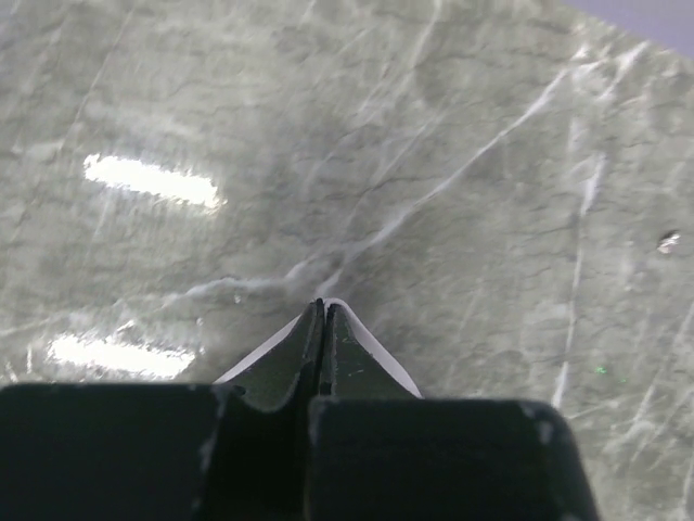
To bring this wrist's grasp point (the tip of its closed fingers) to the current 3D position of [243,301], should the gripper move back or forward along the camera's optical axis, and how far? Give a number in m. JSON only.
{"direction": "forward", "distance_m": 0.035}

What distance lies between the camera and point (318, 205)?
0.185m

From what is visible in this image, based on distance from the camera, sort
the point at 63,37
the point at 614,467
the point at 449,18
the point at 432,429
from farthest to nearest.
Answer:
the point at 614,467
the point at 449,18
the point at 63,37
the point at 432,429

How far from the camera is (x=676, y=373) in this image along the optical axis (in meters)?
0.246

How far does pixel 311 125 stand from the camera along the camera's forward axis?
178 millimetres

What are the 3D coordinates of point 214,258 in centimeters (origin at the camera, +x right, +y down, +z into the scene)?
(-5.5, -0.2, 17.9)

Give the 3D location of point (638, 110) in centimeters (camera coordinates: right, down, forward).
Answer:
(14.7, -7.7, 21.0)

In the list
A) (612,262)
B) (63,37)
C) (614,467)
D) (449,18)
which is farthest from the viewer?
(614,467)

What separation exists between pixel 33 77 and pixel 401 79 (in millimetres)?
142

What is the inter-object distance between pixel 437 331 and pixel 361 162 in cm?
8.9

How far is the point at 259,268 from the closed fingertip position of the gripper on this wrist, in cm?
4.9

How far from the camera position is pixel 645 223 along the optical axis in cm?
22.3

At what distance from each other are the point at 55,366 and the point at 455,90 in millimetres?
207

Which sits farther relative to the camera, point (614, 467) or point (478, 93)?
point (614, 467)

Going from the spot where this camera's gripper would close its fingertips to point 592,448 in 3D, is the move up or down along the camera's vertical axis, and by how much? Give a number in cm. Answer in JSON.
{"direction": "down", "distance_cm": 8.9}

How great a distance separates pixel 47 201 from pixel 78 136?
0.028 m

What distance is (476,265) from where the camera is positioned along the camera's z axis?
206mm

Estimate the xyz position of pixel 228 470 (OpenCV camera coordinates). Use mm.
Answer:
(-11, 19, 39)

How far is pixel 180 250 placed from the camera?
0.576ft

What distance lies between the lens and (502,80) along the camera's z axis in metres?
0.193

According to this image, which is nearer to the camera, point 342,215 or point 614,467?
point 342,215

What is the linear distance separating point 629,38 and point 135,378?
0.277 m

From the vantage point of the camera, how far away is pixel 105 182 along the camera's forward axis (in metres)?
0.165

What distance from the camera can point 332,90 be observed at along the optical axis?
17.8 centimetres

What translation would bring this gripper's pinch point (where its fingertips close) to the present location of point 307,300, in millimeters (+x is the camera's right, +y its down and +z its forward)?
(-11, -1, 41)

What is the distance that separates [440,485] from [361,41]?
18.3 cm

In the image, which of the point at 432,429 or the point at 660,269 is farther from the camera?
the point at 660,269
